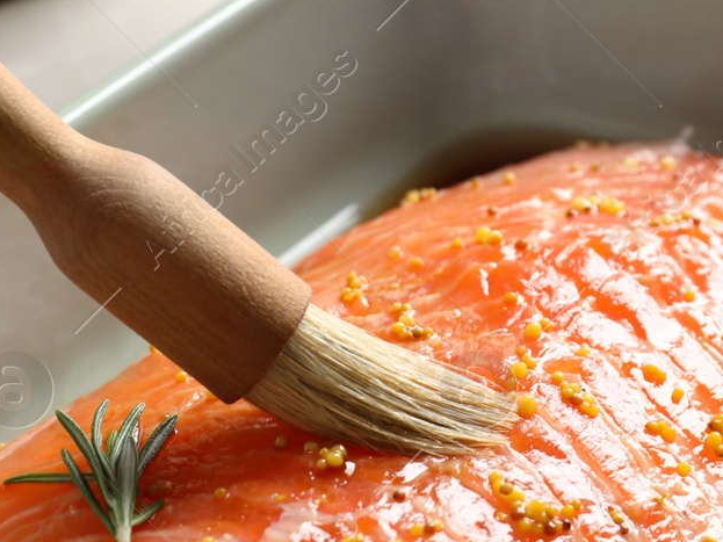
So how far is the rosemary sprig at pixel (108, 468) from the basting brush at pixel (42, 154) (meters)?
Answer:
roughly 0.06 meters
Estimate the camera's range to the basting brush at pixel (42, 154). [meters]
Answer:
roughly 0.40 meters
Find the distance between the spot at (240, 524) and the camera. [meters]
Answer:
roughly 0.40 meters
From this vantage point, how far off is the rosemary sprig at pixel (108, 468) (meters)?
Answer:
roughly 0.41 meters
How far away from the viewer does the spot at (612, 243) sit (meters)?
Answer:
roughly 0.47 meters
